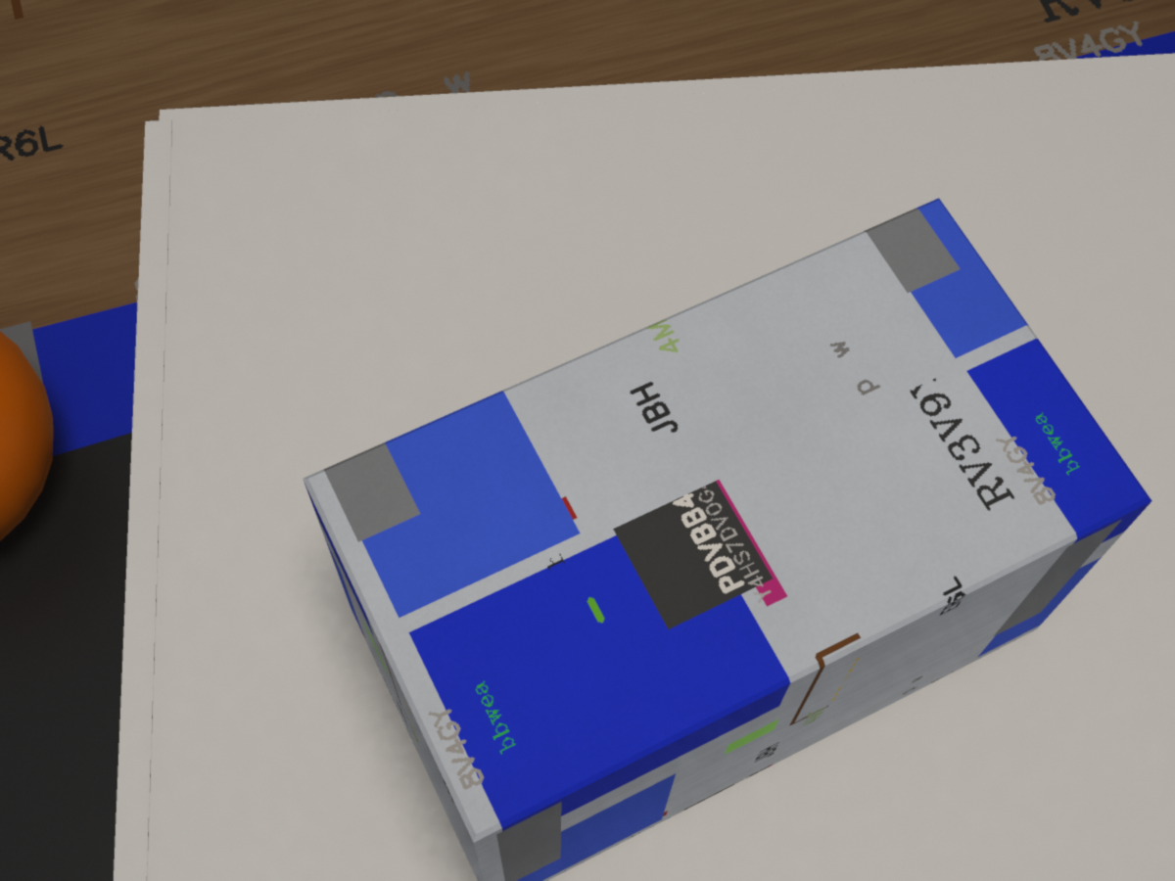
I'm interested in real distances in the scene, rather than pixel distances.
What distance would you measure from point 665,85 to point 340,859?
7.65 inches

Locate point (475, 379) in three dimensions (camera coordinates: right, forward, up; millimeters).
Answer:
(-25, 346, 13)

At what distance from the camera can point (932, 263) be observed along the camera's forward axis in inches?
10.94

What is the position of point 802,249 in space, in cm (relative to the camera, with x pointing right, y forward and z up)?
(4.9, 36.1, 4.4)

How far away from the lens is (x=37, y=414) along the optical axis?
18.86 inches

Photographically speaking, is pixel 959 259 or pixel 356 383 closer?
pixel 959 259

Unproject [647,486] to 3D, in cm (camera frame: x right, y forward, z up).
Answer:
(1.0, 25.9, -0.8)

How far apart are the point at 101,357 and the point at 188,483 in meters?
0.225

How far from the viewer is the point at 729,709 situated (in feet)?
0.801

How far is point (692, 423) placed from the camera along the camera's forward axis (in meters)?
0.264

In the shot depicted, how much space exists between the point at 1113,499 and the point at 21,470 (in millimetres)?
332

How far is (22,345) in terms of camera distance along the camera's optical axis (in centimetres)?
54.2

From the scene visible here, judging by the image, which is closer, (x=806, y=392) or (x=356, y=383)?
(x=806, y=392)

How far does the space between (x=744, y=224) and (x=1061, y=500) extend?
12.7 cm

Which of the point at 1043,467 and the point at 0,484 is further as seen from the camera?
the point at 0,484

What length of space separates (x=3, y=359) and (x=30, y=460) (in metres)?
0.031

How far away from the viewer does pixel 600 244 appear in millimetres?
361

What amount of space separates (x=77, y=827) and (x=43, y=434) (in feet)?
0.391

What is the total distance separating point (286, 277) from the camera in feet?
1.166

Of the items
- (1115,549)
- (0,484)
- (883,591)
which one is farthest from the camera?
(0,484)

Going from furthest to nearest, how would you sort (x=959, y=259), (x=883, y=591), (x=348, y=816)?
(x=348, y=816) → (x=959, y=259) → (x=883, y=591)

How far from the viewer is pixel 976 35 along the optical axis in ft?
1.984

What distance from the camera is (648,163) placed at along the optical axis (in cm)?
37.0
